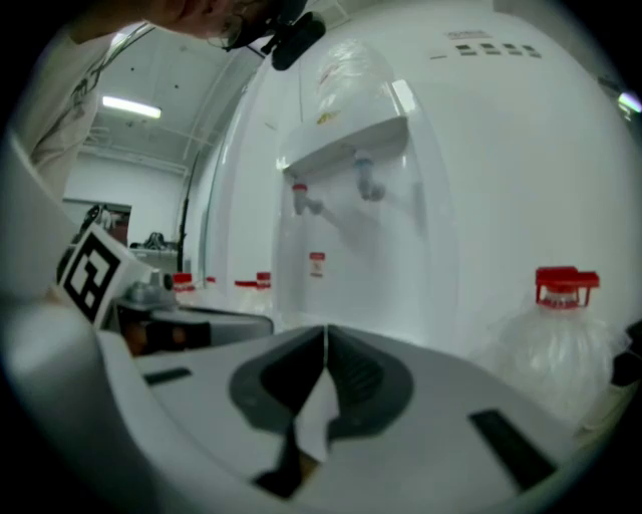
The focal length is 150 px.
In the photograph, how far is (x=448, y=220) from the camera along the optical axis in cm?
12.3

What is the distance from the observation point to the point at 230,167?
0.600m

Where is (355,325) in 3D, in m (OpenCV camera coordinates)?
(0.046, 0.106, 0.207)

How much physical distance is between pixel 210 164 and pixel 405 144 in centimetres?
351.0

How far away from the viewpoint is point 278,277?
0.902ft

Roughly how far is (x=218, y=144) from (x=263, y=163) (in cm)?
271.6

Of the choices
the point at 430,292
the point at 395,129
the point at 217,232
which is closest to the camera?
the point at 430,292

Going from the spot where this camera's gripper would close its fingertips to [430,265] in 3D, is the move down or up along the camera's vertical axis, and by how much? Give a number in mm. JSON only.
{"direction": "up", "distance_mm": 40}

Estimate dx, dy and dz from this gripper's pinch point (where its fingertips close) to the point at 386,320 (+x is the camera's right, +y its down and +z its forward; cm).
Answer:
(8.9, 3.5, 7.3)

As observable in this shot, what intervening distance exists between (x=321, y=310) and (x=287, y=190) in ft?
0.786

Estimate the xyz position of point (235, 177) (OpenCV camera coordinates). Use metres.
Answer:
(-0.426, -0.366, 0.621)

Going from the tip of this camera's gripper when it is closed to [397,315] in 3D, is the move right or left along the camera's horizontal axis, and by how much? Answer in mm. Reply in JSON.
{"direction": "right", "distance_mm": 100}

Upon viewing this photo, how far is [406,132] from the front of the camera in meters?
0.153

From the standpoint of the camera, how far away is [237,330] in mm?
105

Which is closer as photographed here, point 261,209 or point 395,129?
point 395,129

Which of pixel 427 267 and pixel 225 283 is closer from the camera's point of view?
pixel 427 267

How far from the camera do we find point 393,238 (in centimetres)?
18.1

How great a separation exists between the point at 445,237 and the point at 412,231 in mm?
43

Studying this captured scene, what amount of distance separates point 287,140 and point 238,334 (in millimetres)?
361

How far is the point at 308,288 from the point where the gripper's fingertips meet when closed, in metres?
0.159

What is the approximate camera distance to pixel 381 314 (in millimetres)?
185

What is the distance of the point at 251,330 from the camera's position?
11.4cm

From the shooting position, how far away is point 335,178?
0.241 m

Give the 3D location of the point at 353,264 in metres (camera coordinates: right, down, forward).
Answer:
(0.043, 0.016, 0.215)

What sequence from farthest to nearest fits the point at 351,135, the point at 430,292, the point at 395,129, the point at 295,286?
the point at 295,286 > the point at 351,135 > the point at 395,129 > the point at 430,292

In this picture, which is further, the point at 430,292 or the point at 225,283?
the point at 225,283

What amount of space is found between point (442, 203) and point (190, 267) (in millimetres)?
3556
